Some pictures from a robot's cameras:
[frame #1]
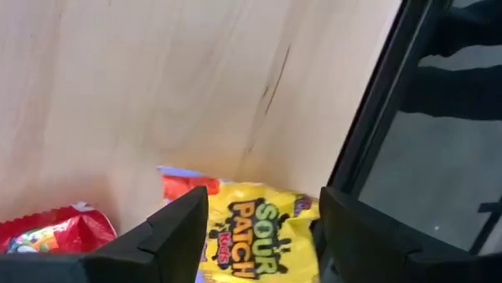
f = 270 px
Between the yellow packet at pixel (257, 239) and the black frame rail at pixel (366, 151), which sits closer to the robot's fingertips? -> The yellow packet
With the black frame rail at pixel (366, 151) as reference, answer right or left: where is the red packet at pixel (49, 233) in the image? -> Left
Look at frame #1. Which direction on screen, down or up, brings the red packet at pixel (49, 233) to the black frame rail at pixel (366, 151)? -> Up
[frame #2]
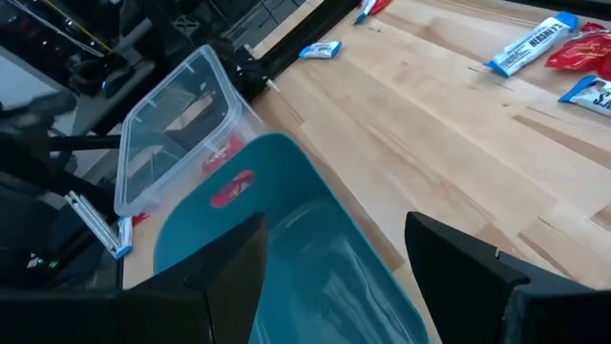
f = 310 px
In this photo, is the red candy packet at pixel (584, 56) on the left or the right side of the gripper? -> Right
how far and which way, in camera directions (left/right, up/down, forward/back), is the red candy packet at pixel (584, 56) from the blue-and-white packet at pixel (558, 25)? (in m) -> Right: 0.004 metres / down: 0.043 metres / back: 0.026 metres
